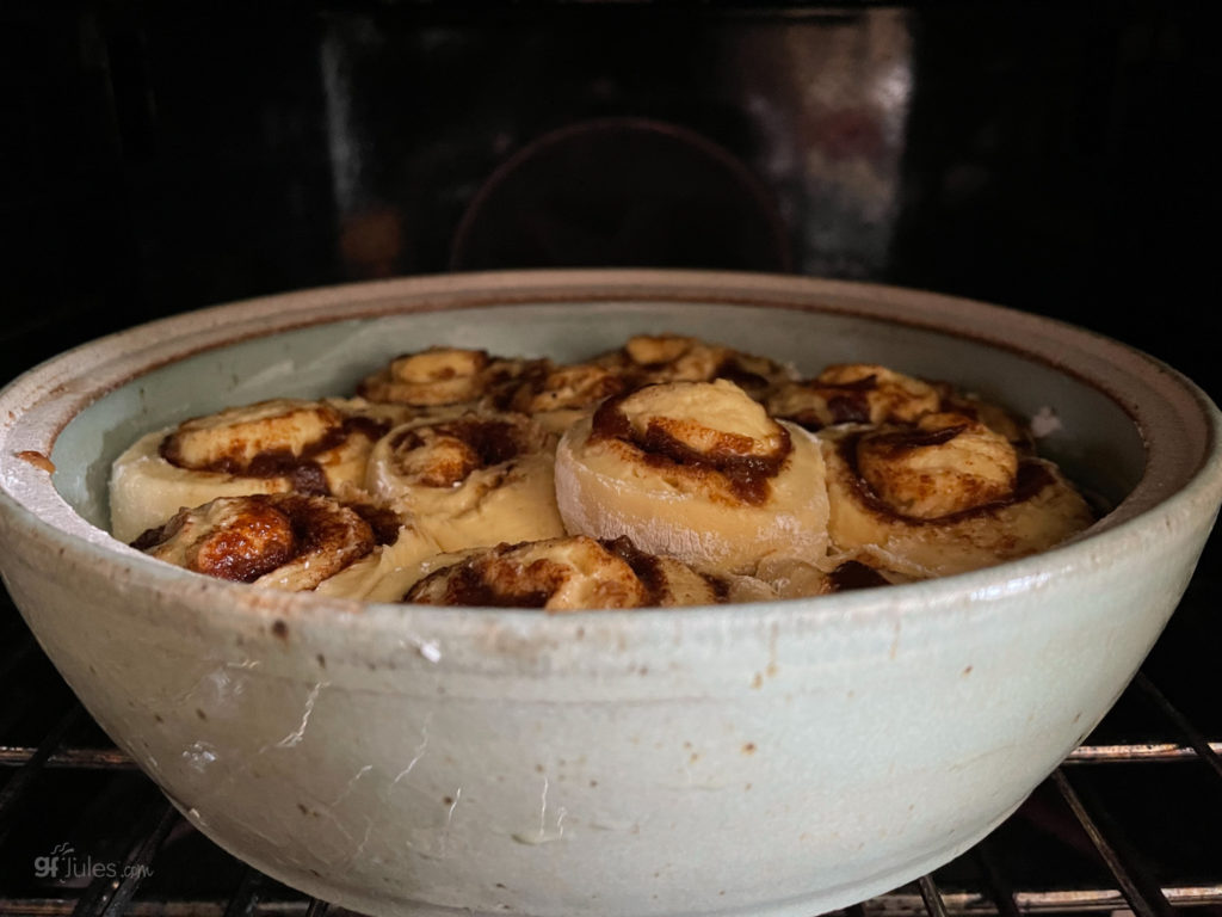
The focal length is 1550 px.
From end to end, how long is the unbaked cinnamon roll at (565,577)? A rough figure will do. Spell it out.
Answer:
Six centimetres
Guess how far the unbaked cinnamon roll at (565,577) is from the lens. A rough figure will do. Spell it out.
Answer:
Twenty-nine centimetres
